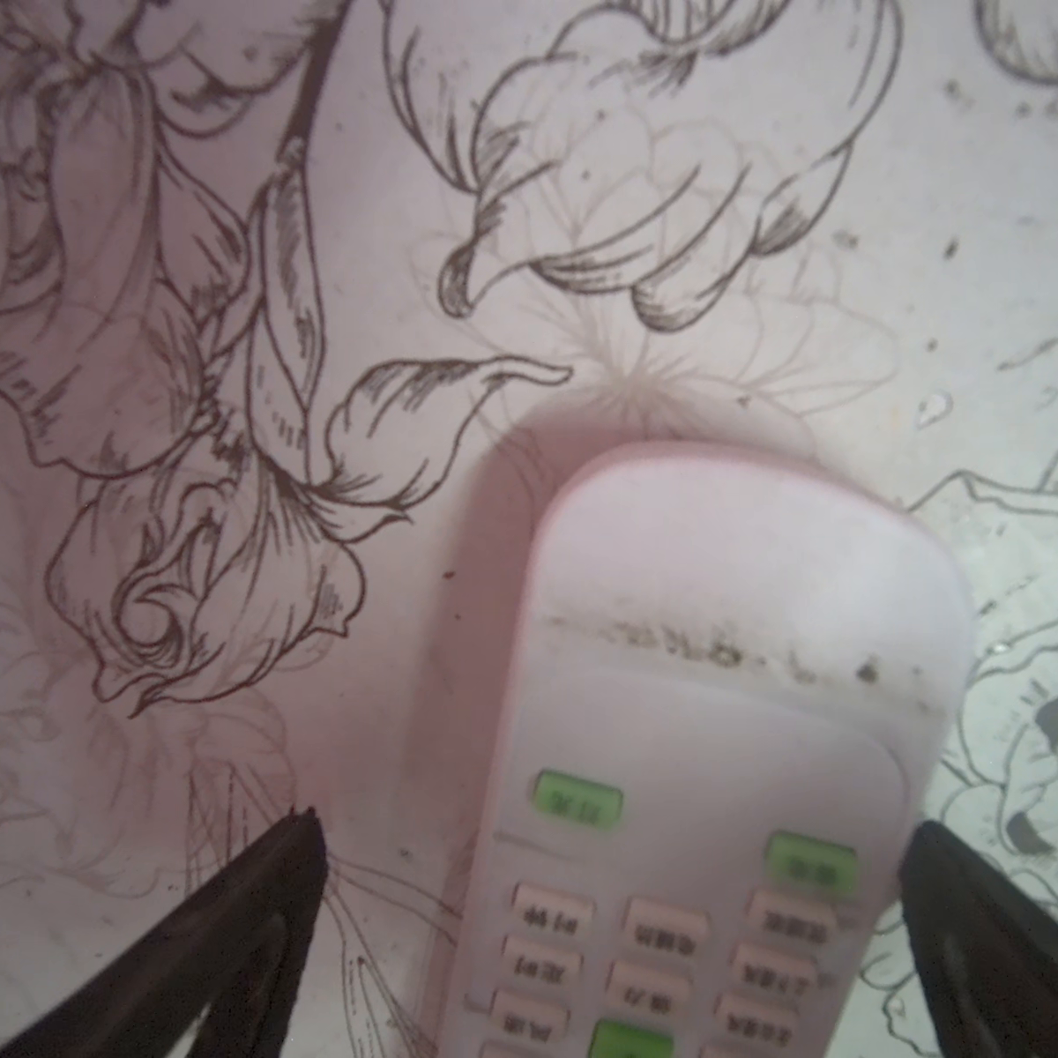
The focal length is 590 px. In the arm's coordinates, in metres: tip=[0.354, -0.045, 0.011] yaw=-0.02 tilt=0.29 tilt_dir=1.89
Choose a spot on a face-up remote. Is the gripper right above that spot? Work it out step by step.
Face-up remote: pixel (743, 651)
Going straight down, the gripper lands at: (602, 860)
Gap right in the image ≈ 0.019 m
Gap up in the image ≈ 0.039 m
Image right, in the arm's axes = (cos(yaw), sin(yaw)) = (cos(-0.02), sin(-0.02)) = (1.000, -0.020)
Image up, in the arm's axes = (-sin(yaw), cos(yaw)) = (0.020, 1.000)
Move = gap right × image right + gap up × image up = 0.019 × (1.000, -0.020) + 0.039 × (0.020, 1.000) = (0.020, 0.039) m
New position = tip + move = (0.354, -0.045) + (0.020, 0.039) = (0.374, -0.006) m
Distance to move = √(0.020² + 0.039²) = 0.044 m
Lined up (within 0.02 m)? 0.044 ≥ 0.02, so no
